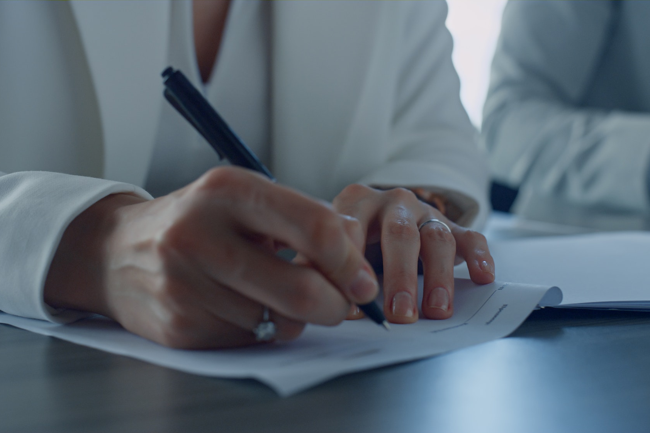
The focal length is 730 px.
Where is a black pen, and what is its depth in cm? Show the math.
Location: (226, 143)
Endpoints: (163, 71), (388, 328)
Span in pixels = sqrt((388 - 163)**2 + (328 - 71)**2) = 342 px
Actual span ~ 13.2 cm
Depth = focal length * actual span / span in pixels = 730 * 13.2 / 342 = 28.2 cm
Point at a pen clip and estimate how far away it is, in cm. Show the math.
Location: (187, 117)
Endpoints: (164, 88), (223, 158)
Span in pixels = sqrt((223 - 164)**2 + (158 - 88)**2) = 92 px
Actual span ~ 3.6 cm
Depth = focal length * actual span / span in pixels = 730 * 3.6 / 92 = 28.6 cm
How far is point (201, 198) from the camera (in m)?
0.213
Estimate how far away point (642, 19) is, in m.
0.971
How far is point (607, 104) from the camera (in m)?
1.034
